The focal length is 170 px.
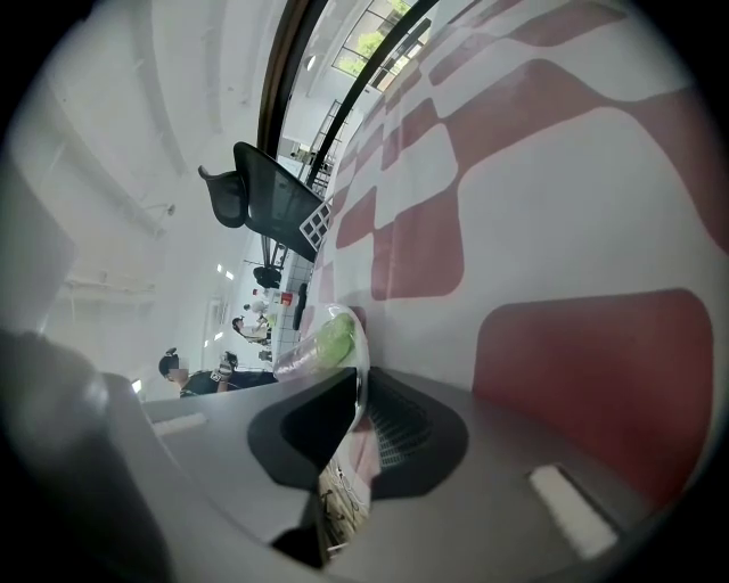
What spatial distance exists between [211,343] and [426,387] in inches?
217.62

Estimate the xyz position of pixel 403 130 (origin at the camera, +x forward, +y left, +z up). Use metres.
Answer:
(0.157, -0.044, 0.182)

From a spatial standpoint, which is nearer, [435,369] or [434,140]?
[435,369]

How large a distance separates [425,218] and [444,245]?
29mm

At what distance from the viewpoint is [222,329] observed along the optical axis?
3.63 m

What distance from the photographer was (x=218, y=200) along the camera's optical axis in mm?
549

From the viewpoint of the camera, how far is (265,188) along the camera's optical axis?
0.50 metres

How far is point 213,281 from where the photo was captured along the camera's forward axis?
3527 millimetres

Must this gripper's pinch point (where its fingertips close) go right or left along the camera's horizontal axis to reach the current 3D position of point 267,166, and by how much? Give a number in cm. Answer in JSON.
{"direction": "left", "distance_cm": 29.1}

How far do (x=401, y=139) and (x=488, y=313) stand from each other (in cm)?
20.1

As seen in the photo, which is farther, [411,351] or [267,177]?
[267,177]

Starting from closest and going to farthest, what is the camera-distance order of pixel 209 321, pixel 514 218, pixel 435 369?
1. pixel 514 218
2. pixel 435 369
3. pixel 209 321

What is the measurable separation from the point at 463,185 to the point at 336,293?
0.18 m

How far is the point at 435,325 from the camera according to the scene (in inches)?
3.42

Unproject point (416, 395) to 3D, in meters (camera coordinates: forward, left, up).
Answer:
(0.073, -0.024, -0.052)

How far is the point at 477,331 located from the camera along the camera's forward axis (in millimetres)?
66

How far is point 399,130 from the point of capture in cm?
16.6

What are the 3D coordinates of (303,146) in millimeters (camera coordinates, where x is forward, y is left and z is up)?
(4302, 1918, 4366)

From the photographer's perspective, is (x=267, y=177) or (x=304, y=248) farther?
(x=304, y=248)

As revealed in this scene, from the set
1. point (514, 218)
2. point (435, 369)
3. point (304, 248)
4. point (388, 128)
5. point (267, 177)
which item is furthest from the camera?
point (304, 248)

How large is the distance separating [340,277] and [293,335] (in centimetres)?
84.1

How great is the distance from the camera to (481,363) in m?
0.06

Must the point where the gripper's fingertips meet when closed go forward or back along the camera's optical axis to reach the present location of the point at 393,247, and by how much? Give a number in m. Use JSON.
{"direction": "forward", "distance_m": 0.028}

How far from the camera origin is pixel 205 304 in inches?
136.47

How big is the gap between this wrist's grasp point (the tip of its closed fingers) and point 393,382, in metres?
0.03

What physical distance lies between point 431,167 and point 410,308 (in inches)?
4.14

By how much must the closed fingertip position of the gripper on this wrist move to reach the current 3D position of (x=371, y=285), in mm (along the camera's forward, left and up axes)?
(46, -13, 55)
